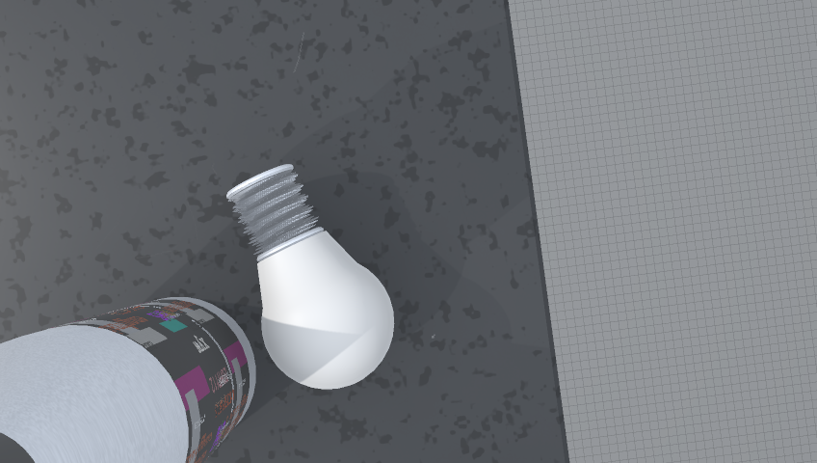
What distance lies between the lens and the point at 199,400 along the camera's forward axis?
25.9 cm

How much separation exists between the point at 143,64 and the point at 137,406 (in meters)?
0.171

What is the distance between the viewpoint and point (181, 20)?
1.152 ft

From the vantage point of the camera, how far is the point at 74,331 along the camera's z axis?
231 mm

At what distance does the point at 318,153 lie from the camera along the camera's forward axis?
1.152 ft

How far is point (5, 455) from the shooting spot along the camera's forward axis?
0.577 ft

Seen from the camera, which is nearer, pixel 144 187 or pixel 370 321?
pixel 370 321

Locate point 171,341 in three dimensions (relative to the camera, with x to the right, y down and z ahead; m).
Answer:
(-0.066, 0.031, 0.266)

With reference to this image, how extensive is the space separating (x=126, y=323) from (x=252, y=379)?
0.092m

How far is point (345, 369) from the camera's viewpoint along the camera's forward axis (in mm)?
312

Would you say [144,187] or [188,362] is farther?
[144,187]

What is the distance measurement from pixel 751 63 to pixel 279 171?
3.104ft

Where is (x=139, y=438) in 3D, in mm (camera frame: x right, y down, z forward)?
(-61, 47, 216)

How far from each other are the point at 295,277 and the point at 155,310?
45mm

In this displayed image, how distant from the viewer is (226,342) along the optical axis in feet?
1.042

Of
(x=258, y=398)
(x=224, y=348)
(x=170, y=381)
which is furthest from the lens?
(x=258, y=398)

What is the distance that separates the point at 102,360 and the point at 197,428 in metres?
0.042

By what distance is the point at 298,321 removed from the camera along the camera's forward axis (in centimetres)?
30.7

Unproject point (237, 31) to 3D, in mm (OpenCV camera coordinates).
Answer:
(-63, -73, 351)

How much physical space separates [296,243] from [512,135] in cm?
9.2

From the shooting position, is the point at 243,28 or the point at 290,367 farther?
the point at 243,28

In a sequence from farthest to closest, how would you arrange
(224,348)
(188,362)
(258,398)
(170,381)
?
(258,398) > (224,348) > (188,362) > (170,381)

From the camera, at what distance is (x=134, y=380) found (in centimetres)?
22.2
